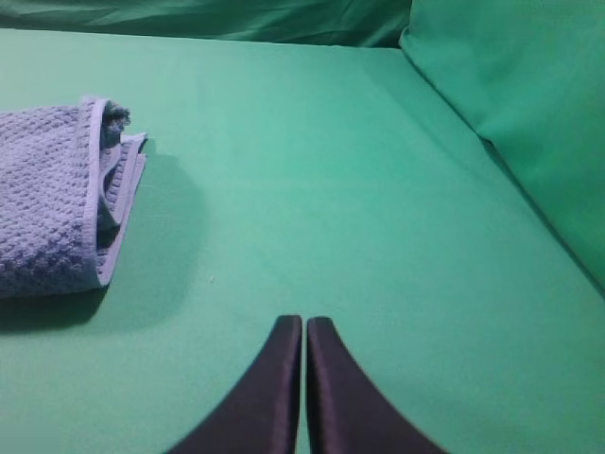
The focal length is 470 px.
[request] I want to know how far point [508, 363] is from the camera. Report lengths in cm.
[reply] 27.1
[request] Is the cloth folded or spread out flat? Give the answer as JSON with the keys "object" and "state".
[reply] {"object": "cloth", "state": "folded"}
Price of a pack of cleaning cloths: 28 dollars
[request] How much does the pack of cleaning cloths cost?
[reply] 28 dollars
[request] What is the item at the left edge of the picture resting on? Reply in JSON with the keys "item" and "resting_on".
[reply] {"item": "greyish-purple cloth", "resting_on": "green surface"}
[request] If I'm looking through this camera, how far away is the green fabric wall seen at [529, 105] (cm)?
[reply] 39.9
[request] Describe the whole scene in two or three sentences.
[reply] A greyish-purple cloth lies at the left of a mostly empty green surface, with more green material rising at the back and on the right. Two dark gripper fingers point into the view from the bottom edge.
